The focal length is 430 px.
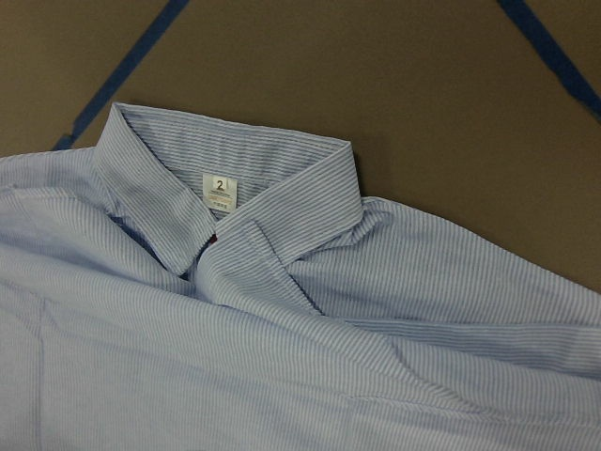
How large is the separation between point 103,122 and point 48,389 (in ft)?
0.796

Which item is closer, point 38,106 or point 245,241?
point 245,241

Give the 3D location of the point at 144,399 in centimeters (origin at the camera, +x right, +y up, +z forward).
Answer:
(-12.4, -13.8, 34.1)

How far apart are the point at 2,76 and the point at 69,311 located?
18.2 centimetres

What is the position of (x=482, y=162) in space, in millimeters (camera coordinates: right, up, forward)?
(102, 35, 244)

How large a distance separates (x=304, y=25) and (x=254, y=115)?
6.0 centimetres

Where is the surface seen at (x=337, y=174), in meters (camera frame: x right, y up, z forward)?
(0.021, 0.030, 0.260)

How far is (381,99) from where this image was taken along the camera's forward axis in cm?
25.2

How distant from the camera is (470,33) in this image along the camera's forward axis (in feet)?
0.764

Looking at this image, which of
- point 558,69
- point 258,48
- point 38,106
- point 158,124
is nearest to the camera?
point 558,69

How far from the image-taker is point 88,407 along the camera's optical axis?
1.196 feet

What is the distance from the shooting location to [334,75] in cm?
25.6

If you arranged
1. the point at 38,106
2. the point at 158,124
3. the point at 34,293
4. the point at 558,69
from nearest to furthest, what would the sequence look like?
the point at 558,69 → the point at 158,124 → the point at 38,106 → the point at 34,293

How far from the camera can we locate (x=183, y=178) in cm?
29.0

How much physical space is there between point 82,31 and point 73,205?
4.62 inches

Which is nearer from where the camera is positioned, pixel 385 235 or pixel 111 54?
pixel 385 235

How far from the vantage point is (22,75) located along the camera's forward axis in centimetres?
30.9

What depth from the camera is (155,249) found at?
0.305 metres

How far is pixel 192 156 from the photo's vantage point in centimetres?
28.6

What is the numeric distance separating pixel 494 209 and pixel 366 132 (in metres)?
0.086

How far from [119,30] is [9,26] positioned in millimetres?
90

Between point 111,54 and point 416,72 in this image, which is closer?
point 416,72

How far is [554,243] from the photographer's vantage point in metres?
0.244
